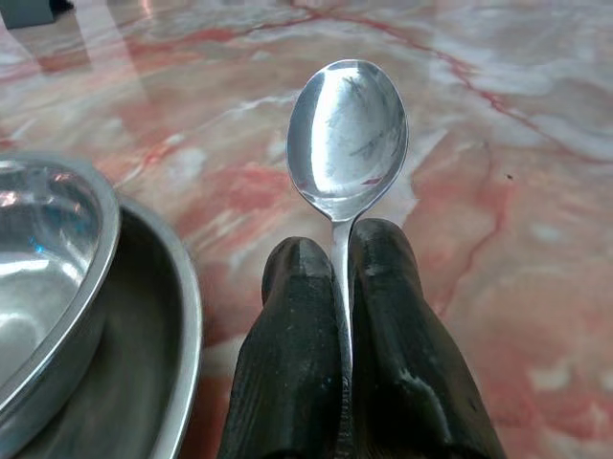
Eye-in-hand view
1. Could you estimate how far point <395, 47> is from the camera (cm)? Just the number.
33.4
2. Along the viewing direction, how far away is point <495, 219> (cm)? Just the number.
17.6
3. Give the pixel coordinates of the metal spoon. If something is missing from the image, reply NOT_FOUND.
<347, 143>
